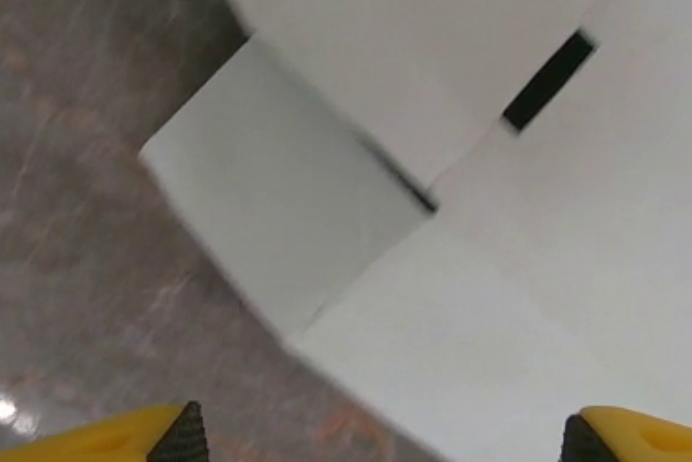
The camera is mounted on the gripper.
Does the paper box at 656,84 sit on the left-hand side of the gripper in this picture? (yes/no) no
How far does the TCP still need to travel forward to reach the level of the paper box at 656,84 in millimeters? 49
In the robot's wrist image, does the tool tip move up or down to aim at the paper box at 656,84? up
